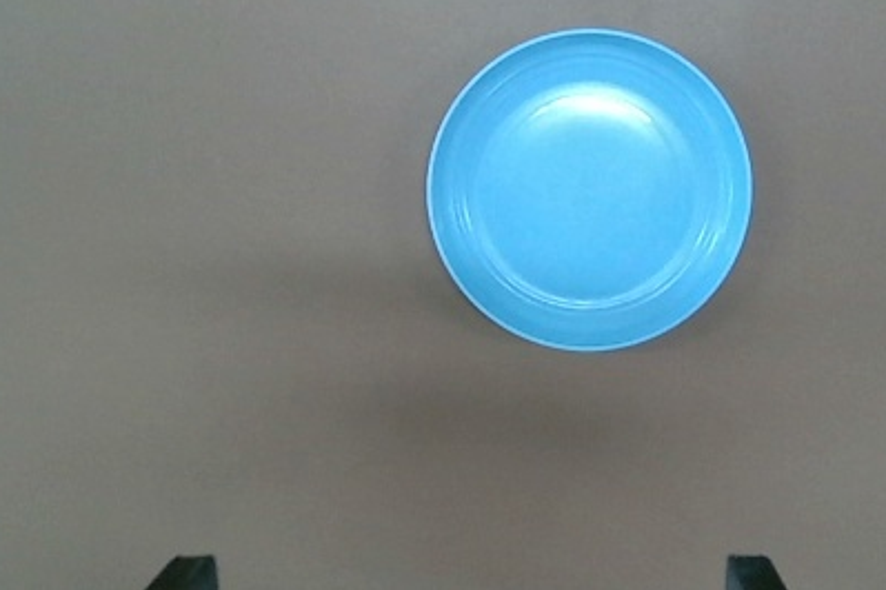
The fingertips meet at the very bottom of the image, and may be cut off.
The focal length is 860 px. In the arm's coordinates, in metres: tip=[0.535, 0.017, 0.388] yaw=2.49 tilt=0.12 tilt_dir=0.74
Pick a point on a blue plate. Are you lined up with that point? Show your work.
Blue plate: pixel (589, 167)
Where the gripper would land: (524, 224)
Error right in the image ≈ 0.042 m
Error up in the image ≈ 0.034 m
Image right, in the arm's axes = (cos(yaw), sin(yaw)) = (cos(2.49), sin(2.49)) = (-0.795, 0.606)
Image up, in the arm's axes = (-sin(yaw), cos(yaw)) = (-0.606, -0.795)
Move = error right × image right + error up × image up = 0.042 × (-0.795, 0.606) + 0.034 × (-0.606, -0.795) = (-0.054, -0.002) m
Goal = tip + move = (0.535, 0.017) + (-0.054, -0.002) = (0.481, 0.015) m
Length of the move = √((-0.054)² + (-0.002)²) = 0.054 m
Lined up (within 0.02 m)? 0.054 ≥ 0.02, so no
